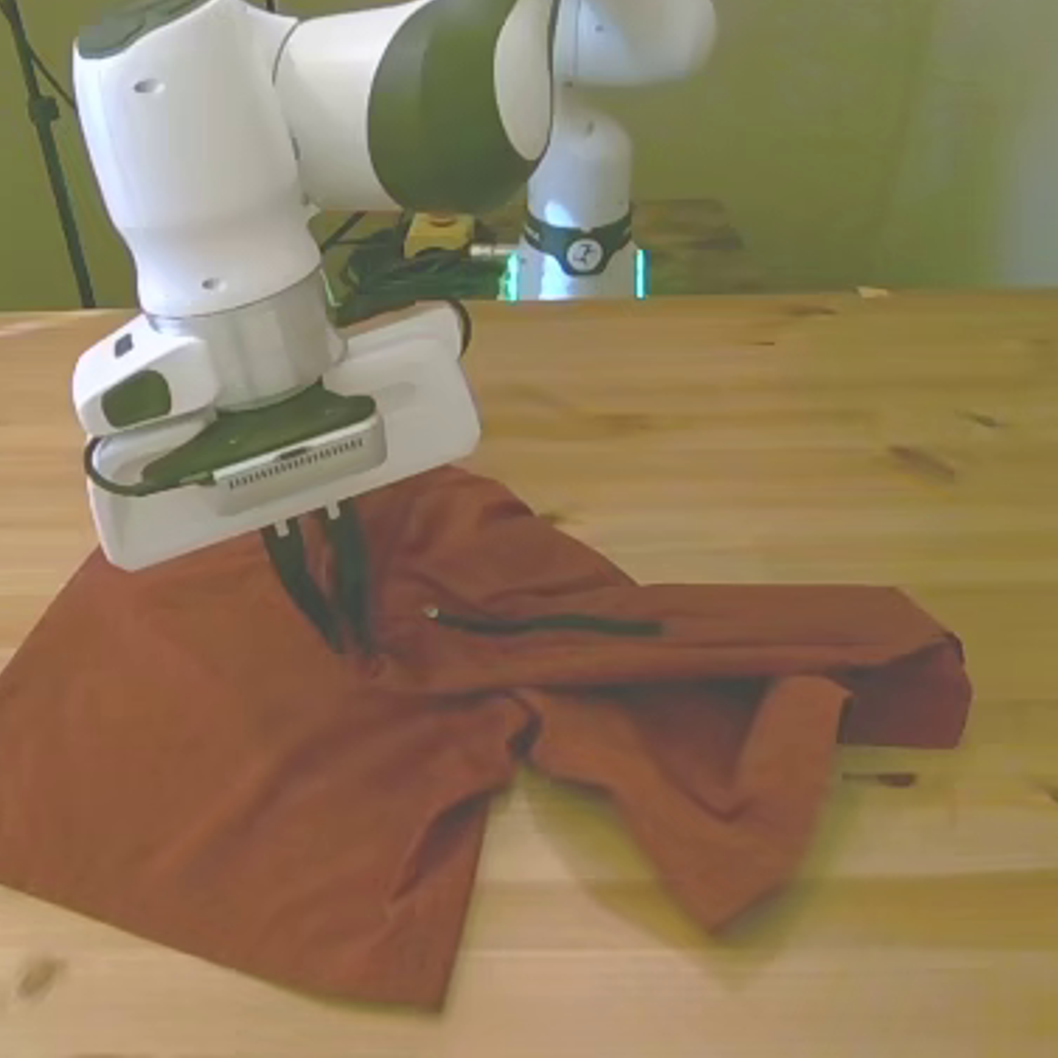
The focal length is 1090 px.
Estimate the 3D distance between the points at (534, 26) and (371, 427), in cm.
20.7
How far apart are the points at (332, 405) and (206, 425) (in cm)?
6.4
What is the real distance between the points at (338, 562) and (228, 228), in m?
0.201
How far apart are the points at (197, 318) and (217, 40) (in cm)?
11.8
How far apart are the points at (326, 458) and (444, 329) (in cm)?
8.9
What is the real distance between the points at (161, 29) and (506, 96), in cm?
14.7
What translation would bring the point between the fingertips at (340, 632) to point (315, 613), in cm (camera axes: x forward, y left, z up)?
-2.3, 1.2, 1.6
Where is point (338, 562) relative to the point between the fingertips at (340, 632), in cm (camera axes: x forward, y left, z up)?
-3.1, -0.1, 4.4
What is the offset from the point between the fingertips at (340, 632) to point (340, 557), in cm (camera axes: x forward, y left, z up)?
-3.1, -0.2, 4.7
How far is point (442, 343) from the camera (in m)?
0.543
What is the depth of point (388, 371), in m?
0.539
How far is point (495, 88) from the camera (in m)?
0.467
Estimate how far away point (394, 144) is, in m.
0.480
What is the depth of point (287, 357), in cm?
49.6
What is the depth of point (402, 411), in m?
0.550
